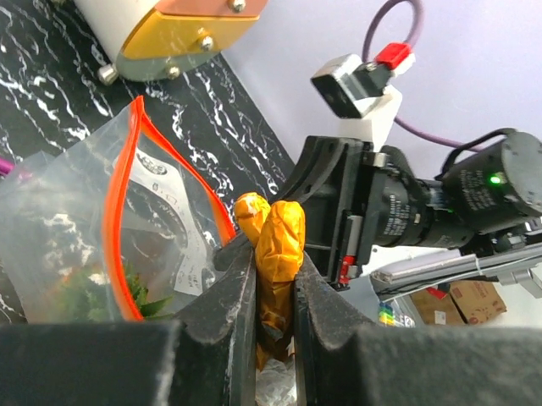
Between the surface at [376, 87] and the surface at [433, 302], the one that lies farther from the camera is the surface at [433, 302].
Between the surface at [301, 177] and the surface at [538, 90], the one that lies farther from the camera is the surface at [538, 90].
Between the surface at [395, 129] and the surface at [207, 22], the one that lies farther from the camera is the surface at [395, 129].
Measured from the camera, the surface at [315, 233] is 253 mm away.
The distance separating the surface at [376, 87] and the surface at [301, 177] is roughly 80 mm.
